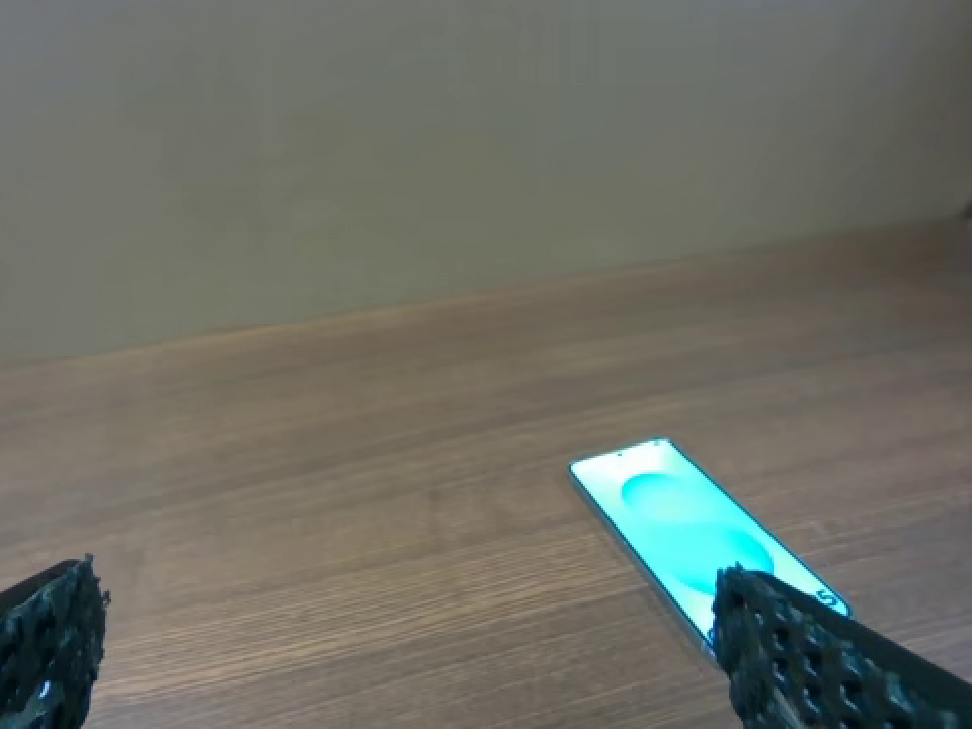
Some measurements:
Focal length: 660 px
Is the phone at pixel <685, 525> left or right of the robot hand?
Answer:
From what I can see, right.
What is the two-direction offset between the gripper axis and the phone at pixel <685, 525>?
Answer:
Go 14cm to the right and 15cm down.
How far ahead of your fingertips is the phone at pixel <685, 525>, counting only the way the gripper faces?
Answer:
20cm or so.
